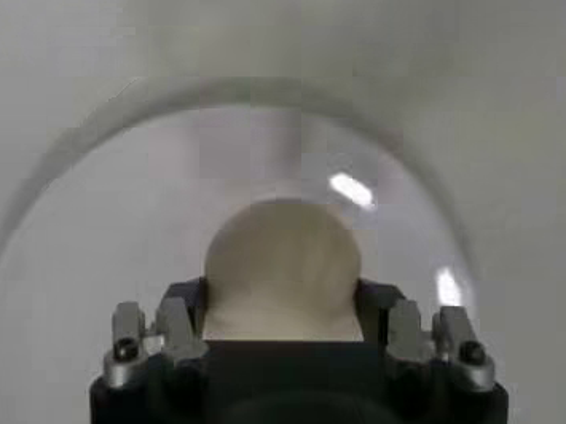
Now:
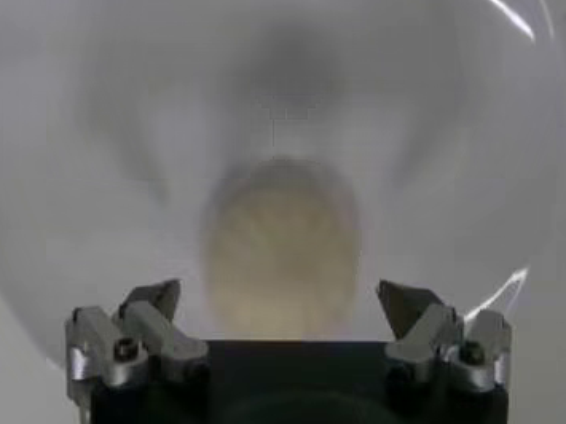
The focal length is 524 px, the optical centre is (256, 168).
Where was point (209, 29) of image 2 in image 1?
[203, 262]
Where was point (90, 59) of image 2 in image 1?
[101, 275]
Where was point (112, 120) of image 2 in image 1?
[109, 326]
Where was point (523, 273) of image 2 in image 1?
out of view
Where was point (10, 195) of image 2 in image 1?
[12, 378]
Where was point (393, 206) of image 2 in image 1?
hidden
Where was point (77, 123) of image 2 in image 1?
[80, 325]
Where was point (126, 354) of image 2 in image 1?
on the gripper
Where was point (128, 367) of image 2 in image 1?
on the gripper
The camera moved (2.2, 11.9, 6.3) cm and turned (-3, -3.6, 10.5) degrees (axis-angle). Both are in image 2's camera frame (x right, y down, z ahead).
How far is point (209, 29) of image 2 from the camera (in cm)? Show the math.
In image 1: (203, 262)
Lens distortion: small
Corrected for the turn = (203, 262) rotated by (3, 3.6, -10.5) degrees = (252, 239)
Shift in y = 239 - 29 = 210 px
Pixels from centre = 239 - 168 = 71 px
Depth = (focal length · move down - pixels from centre · move ahead) / shift = (524 · 11.9 - 71 · 6.3) / 210 = (6235.6 - 447.3) / 210 = 5788.3 / 210 = 27.6 cm
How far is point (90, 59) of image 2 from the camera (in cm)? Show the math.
In image 1: (101, 275)
Lens distortion: small
Corrected for the turn = (101, 275) rotated by (3, 3.6, -10.5) degrees = (156, 268)
Shift in y = 268 - 59 = 209 px
Pixels from centre = 268 - 168 = 100 px
Depth = (focal length · move down - pixels from centre · move ahead) / shift = (524 · 11.9 - 100 · 6.3) / 209 = (6235.6 - 630) / 209 = 5605.6 / 209 = 26.8 cm
